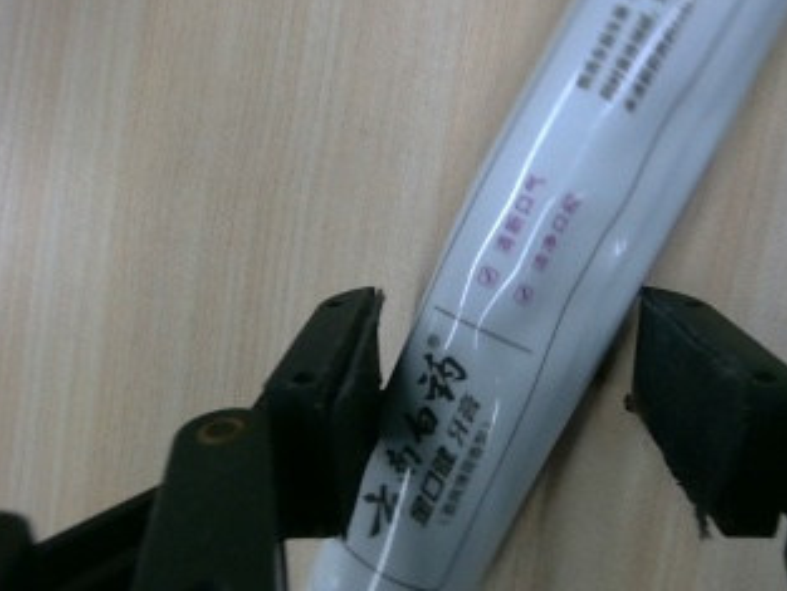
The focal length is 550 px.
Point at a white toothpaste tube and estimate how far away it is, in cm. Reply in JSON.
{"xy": [622, 116], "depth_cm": 8.9}
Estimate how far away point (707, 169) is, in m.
0.110
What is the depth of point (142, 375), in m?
0.133
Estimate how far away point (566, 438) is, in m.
0.115
